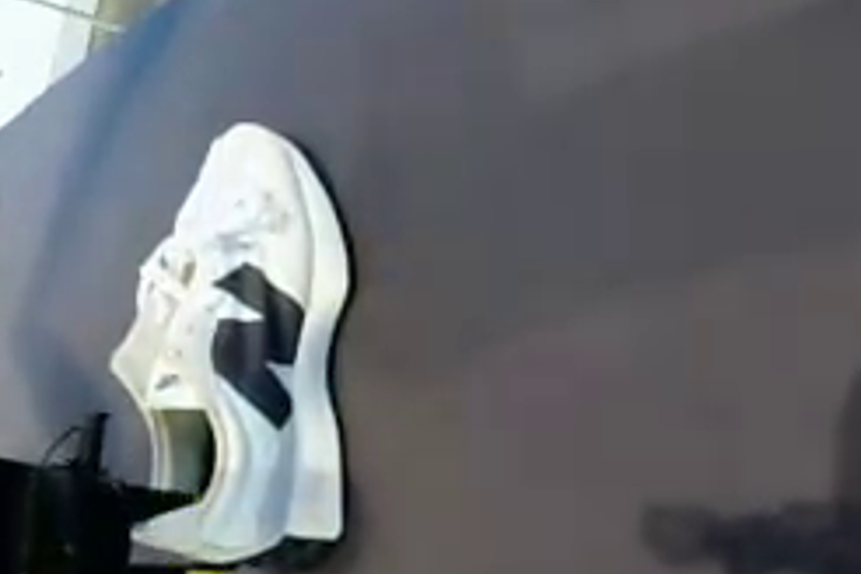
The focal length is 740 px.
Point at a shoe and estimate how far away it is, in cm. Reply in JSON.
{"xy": [239, 337], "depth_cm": 42.9}
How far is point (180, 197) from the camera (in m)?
0.635
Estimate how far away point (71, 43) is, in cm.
281.7
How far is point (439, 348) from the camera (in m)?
0.413
